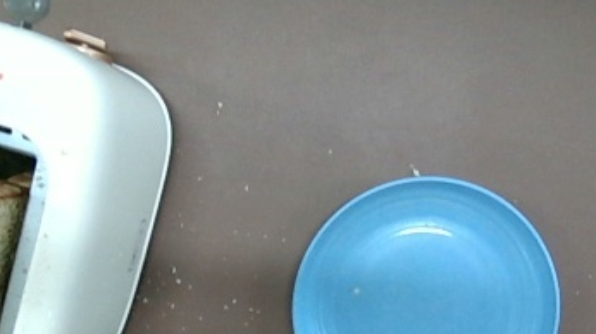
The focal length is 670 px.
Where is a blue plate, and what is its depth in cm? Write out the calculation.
Pixel: (428, 295)
Opposite edges: (293, 308), (558, 308)
Size in the image = 558 - 293 = 265 px
True size ~ 19.7 cm
Depth = focal length * true size / size in the image = 670 * 19.7 / 265 = 49.8 cm
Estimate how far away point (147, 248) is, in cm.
50.6
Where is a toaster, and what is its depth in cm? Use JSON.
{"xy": [21, 100], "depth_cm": 33.7}
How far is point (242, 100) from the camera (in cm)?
49.6
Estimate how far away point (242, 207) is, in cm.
50.7
